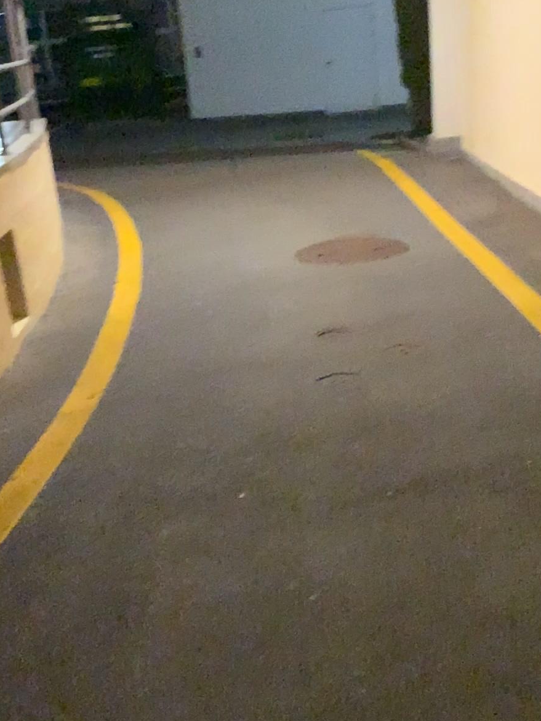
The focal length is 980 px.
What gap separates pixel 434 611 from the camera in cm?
249

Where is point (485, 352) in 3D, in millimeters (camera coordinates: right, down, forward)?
(947, -33, 4313)

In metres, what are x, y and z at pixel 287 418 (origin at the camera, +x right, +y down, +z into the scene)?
(0.07, 0.22, 3.82)

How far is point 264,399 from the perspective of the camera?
4028mm

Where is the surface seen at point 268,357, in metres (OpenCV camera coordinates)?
(-0.01, -0.01, 4.49)

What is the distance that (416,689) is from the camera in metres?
2.21

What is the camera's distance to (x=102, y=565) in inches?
114

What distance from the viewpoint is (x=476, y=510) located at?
2.98 metres

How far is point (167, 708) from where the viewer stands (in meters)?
2.25

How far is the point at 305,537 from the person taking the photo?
9.57 ft

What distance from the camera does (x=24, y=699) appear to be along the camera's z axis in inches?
92.1

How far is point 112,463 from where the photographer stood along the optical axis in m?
3.55
